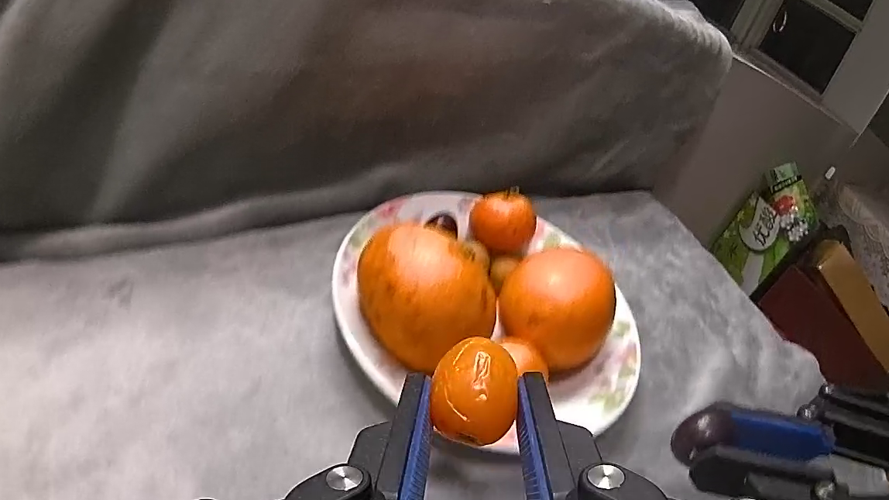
The way the draped hump @ [214, 43] must go, vertically in the frame, to land at the floral plate @ [619, 384] is down.
Shifting the floral plate @ [619, 384] onto where the grey fleece cloth @ [97, 370] is means going, along the camera's axes, 25.9 cm to the left, 1.4 cm up and 7.6 cm back.
Since the floral plate @ [619, 384] won't move, the draped hump @ [214, 43] must go to the right in the image to meet it.
